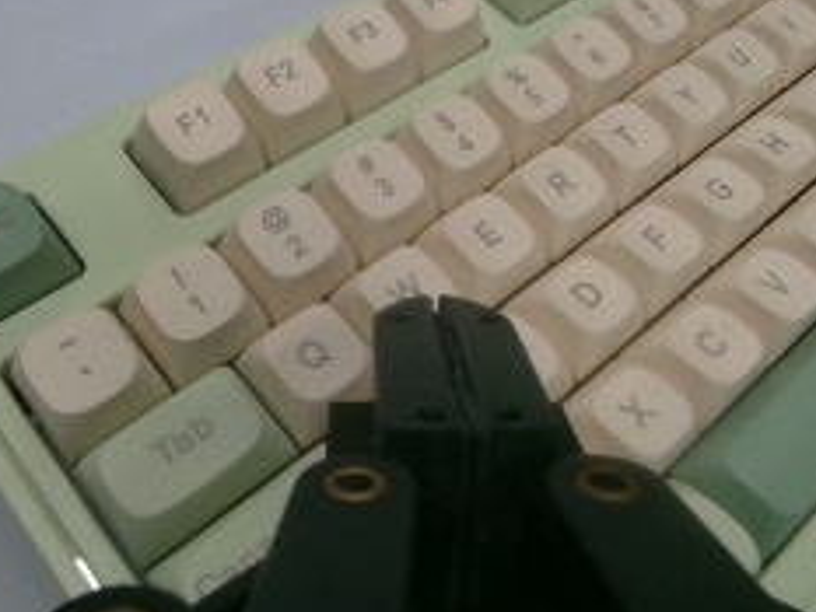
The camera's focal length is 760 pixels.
Question: Width across the green Tab key at column 183, row 442, please. Answer in centimeters. Roughly is fine. Return JSON.
Answer: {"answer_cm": 2}

Question: Sanity check: how long is the green Tab key at column 183, row 442 really? Answer in centimeters. Roughly is fine. Return JSON.
Answer: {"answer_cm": 3}

Question: please estimate depth for the green Tab key at column 183, row 442
Answer in centimeters. Roughly is fine. Return JSON.
Answer: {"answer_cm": 11}

